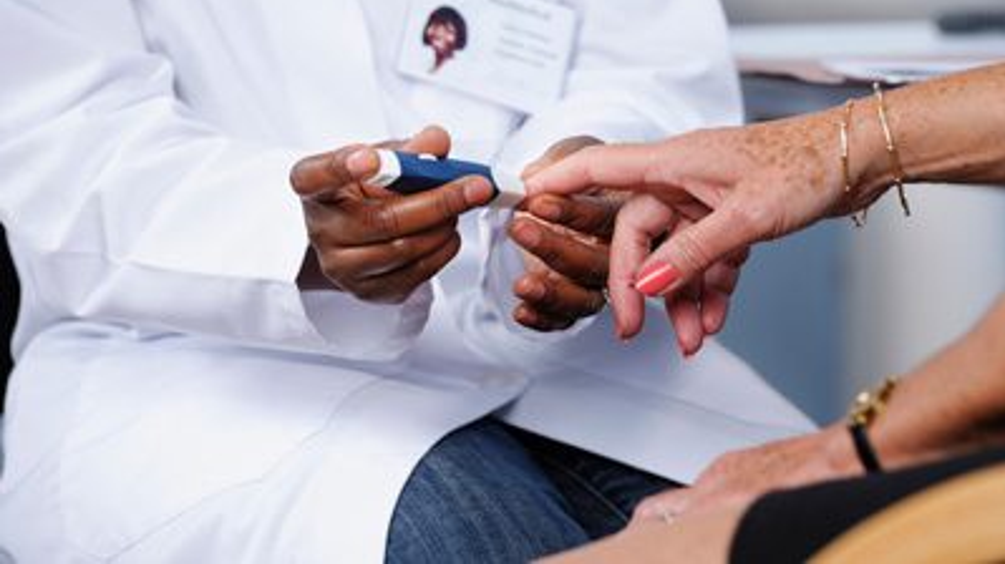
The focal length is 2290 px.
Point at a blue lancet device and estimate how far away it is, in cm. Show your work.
Position in the image: (439, 174)
Edges: (379, 164), (522, 187)
Size in the image = √((522 - 379)² + (187 - 164)²) = 145 px
True size ≈ 6.6 cm
Depth = focal length · true size / size in the image = 2290 · 6.6 / 145 = 104.2 cm
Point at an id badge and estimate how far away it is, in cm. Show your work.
Position in the image: (487, 39)
Edges: (409, 13), (565, 66)
Size in the image = √((565 - 409)² + (66 - 13)²) = 165 px
True size ≈ 9.4 cm
Depth = focal length · true size / size in the image = 2290 · 9.4 / 165 = 130.5 cm
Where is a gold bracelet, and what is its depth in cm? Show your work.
Position in the image: (890, 147)
Edges: (875, 81), (908, 215)
Size in the image = √((908 - 875)² + (215 - 81)²) = 138 px
True size ≈ 6.7 cm
Depth = focal length · true size / size in the image = 2290 · 6.7 / 138 = 111.2 cm
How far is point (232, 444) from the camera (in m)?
1.104
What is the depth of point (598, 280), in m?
1.178
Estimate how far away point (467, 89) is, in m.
1.289
